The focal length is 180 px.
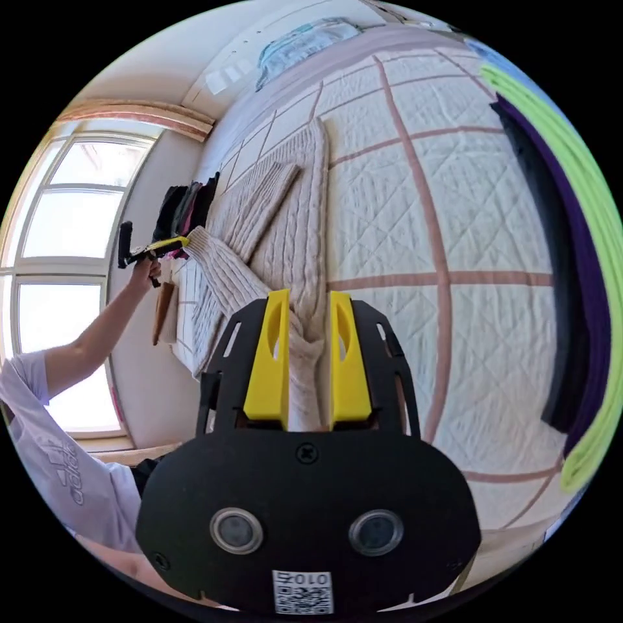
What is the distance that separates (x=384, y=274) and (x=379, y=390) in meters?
0.131

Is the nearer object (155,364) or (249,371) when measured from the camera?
(249,371)

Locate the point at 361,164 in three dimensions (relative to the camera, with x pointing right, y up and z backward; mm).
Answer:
(65, 197, -177)

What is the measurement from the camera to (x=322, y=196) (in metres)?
0.209

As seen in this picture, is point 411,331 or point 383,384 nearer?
point 383,384

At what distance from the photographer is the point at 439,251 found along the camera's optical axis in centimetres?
13.2

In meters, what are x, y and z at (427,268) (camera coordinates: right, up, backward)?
(0.105, 0.045, -0.140)

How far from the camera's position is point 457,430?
0.361 feet

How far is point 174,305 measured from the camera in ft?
2.681

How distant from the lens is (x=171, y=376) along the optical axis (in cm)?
110.2

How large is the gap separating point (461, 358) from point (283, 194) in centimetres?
32.7

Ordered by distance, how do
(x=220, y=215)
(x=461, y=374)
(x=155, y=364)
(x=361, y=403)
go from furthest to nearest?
1. (x=155, y=364)
2. (x=220, y=215)
3. (x=461, y=374)
4. (x=361, y=403)

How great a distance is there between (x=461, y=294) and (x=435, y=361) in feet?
0.200

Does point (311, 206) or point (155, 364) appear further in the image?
point (155, 364)

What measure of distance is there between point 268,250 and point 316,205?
10.4 cm

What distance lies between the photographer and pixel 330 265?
20.8cm

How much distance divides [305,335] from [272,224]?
0.653 feet

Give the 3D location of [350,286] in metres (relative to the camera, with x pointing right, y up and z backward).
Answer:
(0.042, 0.035, -0.191)

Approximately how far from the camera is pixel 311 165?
227 millimetres

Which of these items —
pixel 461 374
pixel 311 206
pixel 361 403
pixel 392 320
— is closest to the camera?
pixel 361 403

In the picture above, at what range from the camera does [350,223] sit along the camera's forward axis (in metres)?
0.190

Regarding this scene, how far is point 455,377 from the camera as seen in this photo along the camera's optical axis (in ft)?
0.393

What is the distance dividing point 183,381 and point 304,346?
1.457 metres
